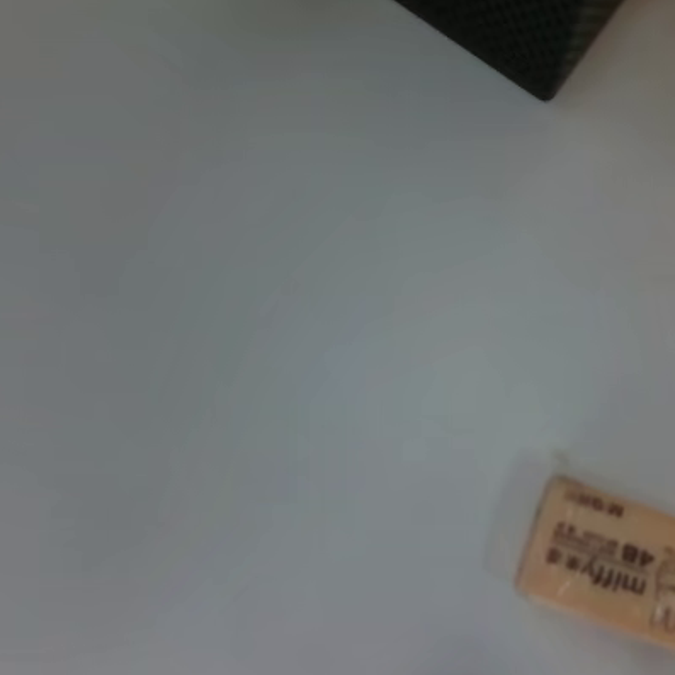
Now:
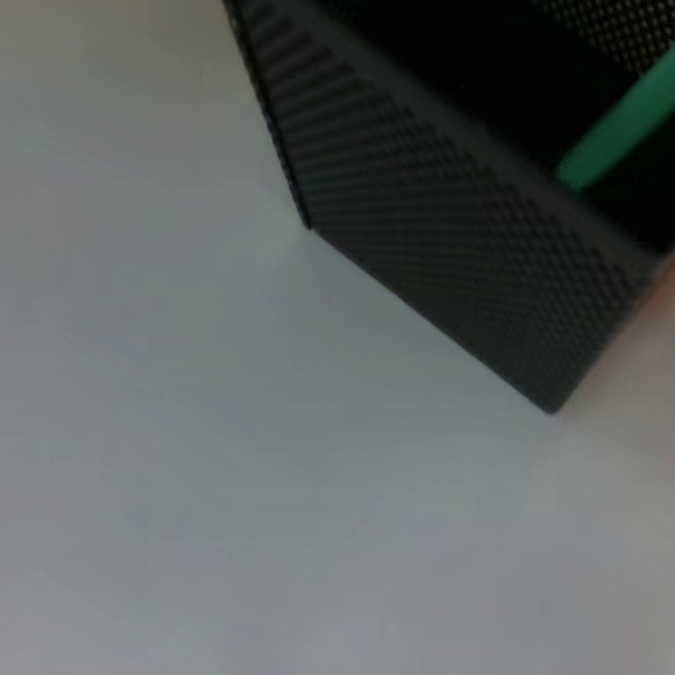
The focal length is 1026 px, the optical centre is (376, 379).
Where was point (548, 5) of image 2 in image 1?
out of view
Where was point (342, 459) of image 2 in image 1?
[321, 169]
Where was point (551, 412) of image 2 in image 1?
[547, 99]
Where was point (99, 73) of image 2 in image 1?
out of view
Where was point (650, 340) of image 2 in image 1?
[649, 17]
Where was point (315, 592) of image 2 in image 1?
[302, 309]
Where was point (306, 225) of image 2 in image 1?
out of view
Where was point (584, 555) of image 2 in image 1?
[587, 249]
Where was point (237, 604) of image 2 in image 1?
[219, 327]
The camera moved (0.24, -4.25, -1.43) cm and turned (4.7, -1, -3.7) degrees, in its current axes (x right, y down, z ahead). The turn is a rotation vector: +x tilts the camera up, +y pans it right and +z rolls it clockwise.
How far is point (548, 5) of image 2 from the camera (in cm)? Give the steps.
Match in image 1: out of view, so can't triangulate
Depth ≈ 23.0 cm
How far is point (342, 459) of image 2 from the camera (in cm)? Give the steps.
Match in image 1: (321, 169)
Lens distortion: small
Corrected for the turn = (321, 169) rotated by (-4.7, 1, 3.7) degrees = (350, 253)
Disparity in y = 253 - 459 = -206 px
Pixels from centre = 253 - 379 = -126 px
Depth = (focal length * move down - pixels from centre * move ahead) / disparity = (1026 * (-4.25) - (-126) * (-1.43)) / (-206) = (-4360.5 - 180.18) / (-206) = -4540.68 / (-206) = 22.0 cm
